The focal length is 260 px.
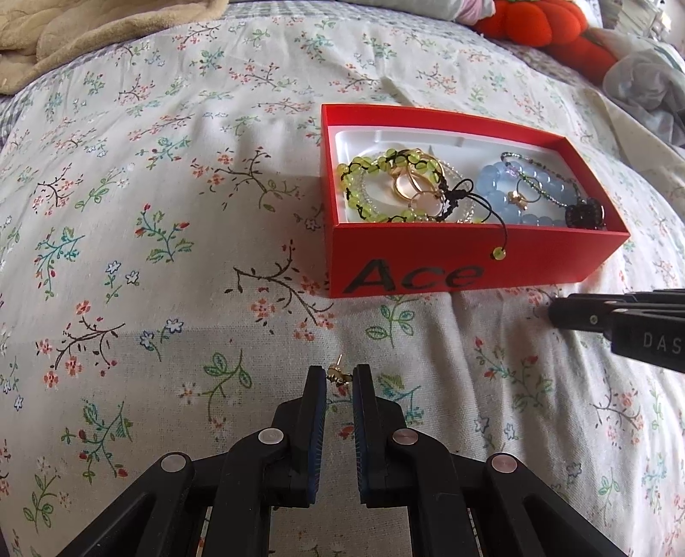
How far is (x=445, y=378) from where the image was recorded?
0.478 ft

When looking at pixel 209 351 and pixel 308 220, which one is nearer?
pixel 209 351

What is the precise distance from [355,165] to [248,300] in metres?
0.084

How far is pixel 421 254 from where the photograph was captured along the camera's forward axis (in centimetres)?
13.3

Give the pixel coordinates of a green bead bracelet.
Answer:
[364,171]

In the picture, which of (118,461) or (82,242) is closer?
(118,461)

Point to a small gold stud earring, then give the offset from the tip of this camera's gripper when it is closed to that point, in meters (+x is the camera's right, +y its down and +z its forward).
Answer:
(338, 375), offset (-0.002, 0.005, 0.010)

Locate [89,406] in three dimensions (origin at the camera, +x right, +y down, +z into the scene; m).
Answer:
(-0.123, 0.057, 0.107)

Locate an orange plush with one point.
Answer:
(544, 25)

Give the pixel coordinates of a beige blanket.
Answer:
(86, 34)

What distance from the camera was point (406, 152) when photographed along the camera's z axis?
0.144 metres

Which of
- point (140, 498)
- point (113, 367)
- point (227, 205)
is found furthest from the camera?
point (227, 205)

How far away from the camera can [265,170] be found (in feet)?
0.637

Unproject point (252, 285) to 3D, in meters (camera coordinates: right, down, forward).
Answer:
(-0.045, -0.001, 0.152)

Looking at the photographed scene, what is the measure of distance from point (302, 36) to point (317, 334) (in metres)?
0.366

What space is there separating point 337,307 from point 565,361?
0.138m

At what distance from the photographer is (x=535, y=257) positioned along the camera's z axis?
143mm

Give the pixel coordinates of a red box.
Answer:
[471,266]

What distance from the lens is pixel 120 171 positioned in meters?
0.182

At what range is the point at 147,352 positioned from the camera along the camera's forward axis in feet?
0.415

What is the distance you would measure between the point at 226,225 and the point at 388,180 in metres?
0.093

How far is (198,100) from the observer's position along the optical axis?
257 mm
